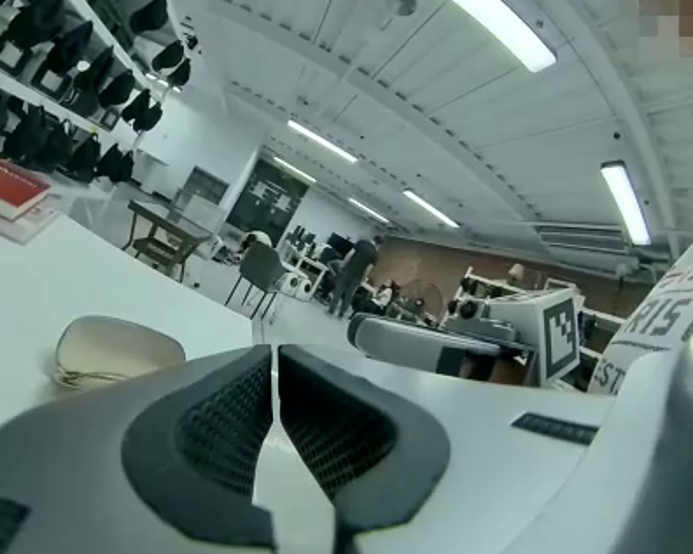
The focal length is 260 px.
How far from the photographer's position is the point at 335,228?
455.0cm

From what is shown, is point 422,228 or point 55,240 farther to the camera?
point 422,228

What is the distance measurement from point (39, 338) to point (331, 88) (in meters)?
3.549

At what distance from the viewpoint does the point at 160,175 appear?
3346mm

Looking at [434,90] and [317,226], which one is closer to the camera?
[434,90]

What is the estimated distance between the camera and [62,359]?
184mm

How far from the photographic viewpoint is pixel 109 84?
0.749 metres

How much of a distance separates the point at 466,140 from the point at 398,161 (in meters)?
1.431

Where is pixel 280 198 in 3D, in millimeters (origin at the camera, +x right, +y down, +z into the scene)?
(-1073, -1315, 4199)

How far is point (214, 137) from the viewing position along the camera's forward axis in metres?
3.497

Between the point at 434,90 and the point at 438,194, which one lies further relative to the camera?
the point at 438,194

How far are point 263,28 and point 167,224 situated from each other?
2.232 m

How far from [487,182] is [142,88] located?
3.663 m

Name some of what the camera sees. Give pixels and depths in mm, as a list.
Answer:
- case (119,348): 262 mm

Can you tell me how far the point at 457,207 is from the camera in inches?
176.43

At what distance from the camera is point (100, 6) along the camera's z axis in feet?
1.446

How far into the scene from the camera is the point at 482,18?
3.249ft

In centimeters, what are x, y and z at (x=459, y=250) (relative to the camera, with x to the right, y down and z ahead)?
(196.9, -40.1, 466.8)
